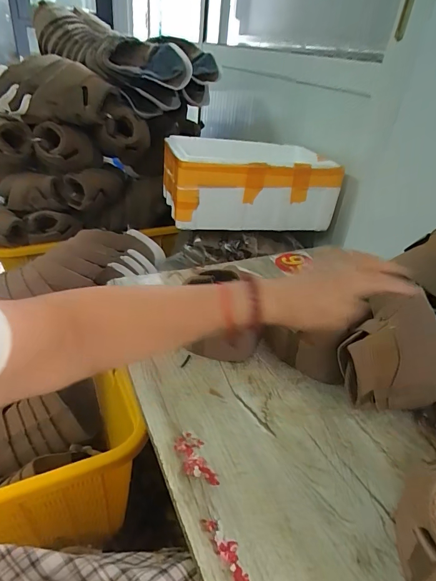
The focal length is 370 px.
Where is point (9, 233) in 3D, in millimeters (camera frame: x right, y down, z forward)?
(-632, -171, 1117)

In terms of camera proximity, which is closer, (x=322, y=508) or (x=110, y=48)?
(x=322, y=508)

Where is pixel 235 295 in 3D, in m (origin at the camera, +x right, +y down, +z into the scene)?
(0.017, 0.005, 0.357)

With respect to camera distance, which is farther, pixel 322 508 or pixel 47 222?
pixel 47 222

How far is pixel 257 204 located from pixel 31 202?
72.9 cm

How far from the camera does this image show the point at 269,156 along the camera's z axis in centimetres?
108.3

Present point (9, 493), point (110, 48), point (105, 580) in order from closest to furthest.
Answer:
point (105, 580), point (9, 493), point (110, 48)

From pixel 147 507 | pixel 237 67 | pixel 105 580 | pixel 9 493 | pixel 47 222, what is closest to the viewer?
pixel 105 580

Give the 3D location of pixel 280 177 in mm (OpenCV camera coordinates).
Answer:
(145, -263, 861)

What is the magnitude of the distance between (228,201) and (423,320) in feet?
1.665

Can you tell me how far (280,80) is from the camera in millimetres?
1488

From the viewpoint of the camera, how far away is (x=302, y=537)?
0.382 meters

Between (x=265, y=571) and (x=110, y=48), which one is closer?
(x=265, y=571)

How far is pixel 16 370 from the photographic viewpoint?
0.988ft

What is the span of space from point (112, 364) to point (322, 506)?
28.1 centimetres

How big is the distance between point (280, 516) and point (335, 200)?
0.747 meters

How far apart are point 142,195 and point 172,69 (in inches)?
17.86

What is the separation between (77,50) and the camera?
1165mm

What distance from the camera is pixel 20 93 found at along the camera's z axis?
0.991 m

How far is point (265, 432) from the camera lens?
0.481 meters

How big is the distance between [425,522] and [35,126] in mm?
1203

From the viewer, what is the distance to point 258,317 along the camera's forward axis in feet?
1.151

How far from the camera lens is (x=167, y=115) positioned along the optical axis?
1.258 metres
